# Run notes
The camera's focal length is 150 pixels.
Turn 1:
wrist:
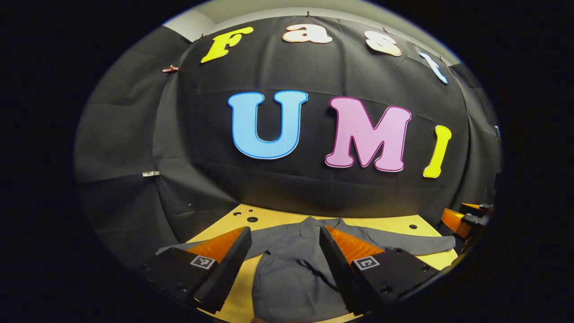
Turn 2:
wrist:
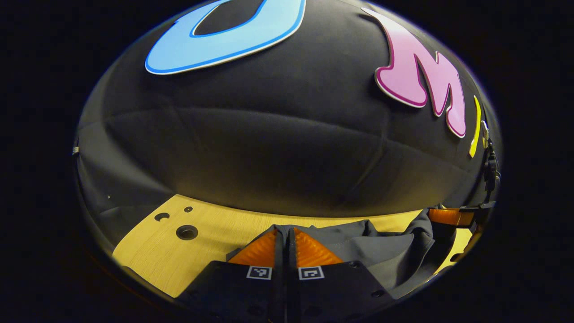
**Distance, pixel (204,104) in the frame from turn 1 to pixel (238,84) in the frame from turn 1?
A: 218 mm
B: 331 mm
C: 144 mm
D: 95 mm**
A: 218 mm

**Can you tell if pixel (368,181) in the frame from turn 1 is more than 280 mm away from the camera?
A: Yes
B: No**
A: Yes

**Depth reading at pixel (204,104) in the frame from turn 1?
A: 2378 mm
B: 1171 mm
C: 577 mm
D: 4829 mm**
C: 577 mm

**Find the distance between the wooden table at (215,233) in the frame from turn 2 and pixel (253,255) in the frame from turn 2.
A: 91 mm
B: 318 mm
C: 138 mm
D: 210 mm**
D: 210 mm

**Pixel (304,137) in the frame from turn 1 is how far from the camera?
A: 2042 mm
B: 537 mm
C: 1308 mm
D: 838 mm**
B: 537 mm

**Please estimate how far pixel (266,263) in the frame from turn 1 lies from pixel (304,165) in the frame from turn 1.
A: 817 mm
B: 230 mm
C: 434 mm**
C: 434 mm

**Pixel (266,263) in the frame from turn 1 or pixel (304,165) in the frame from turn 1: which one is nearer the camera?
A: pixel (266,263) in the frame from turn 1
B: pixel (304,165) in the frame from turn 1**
A: pixel (266,263) in the frame from turn 1

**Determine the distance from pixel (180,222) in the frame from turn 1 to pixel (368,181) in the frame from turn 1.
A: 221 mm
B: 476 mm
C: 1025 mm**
C: 1025 mm

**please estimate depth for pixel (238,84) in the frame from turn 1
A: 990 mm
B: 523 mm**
B: 523 mm

